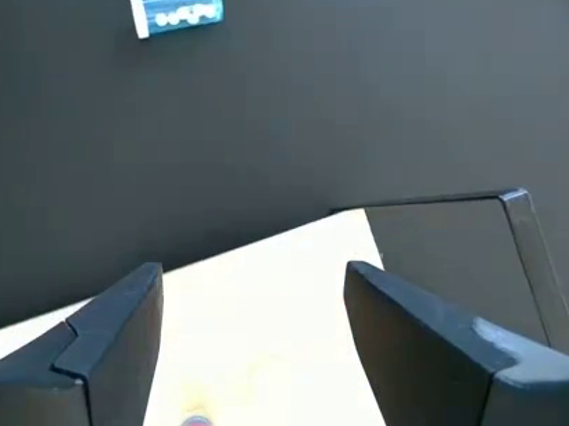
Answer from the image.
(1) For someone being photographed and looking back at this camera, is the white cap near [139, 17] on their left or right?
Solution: Right
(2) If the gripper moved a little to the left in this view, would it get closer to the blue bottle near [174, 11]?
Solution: Yes
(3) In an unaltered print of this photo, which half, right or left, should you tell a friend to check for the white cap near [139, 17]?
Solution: Left
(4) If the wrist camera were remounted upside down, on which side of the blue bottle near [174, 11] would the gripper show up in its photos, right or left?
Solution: Left
